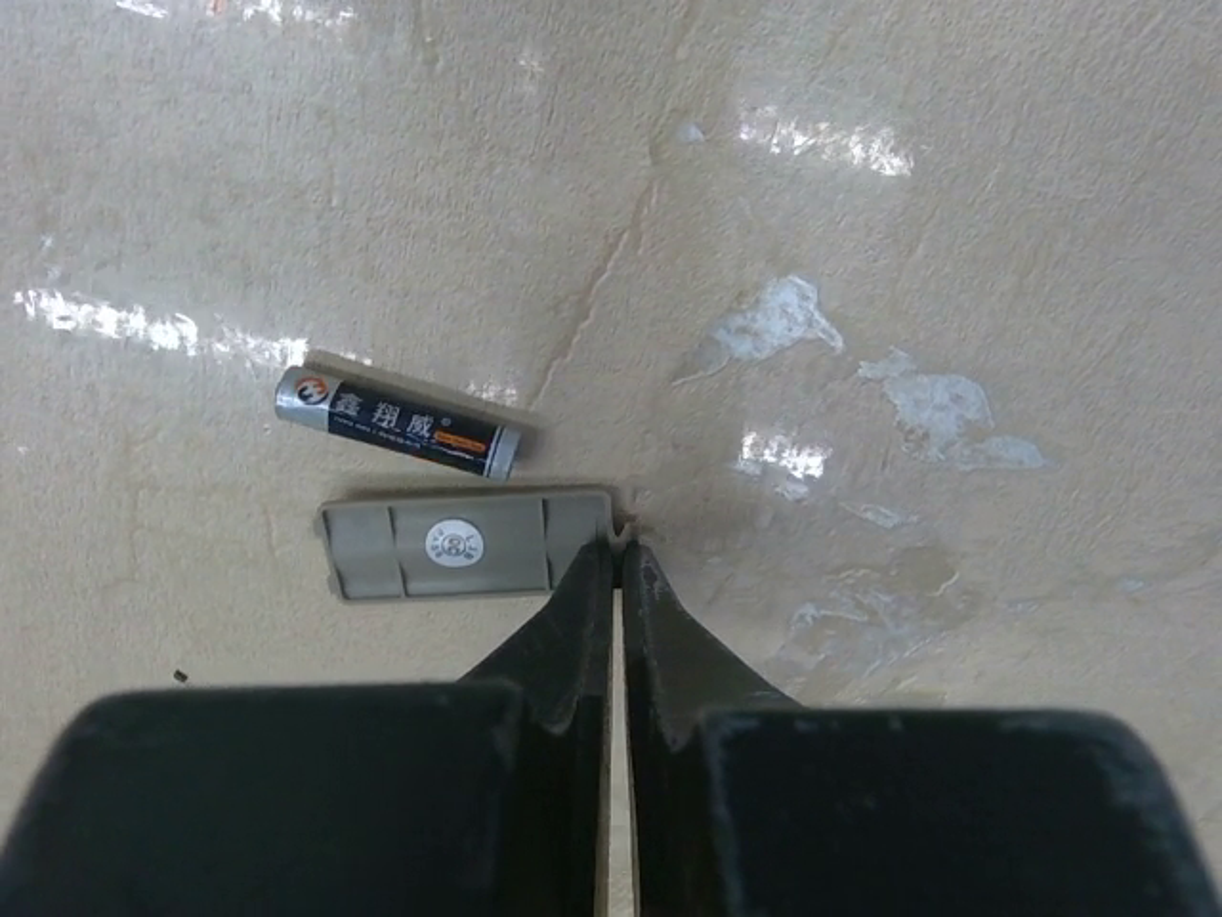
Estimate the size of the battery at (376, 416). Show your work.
Actual size ≈ 4.4 cm
Endpoints: (277, 388), (511, 456)
Size in the image = sqrt((511 - 277)^2 + (456 - 388)^2) = 244 px
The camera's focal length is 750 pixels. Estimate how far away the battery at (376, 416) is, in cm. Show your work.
Depth = focal length * actual size / size in the image = 750 * 4.4 / 244 = 13.5 cm
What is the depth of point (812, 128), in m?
0.118
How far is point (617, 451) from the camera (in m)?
0.143
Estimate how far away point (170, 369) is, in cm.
13.6
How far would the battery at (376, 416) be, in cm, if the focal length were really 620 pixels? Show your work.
Depth = focal length * actual size / size in the image = 620 * 4.4 / 244 = 11.2 cm
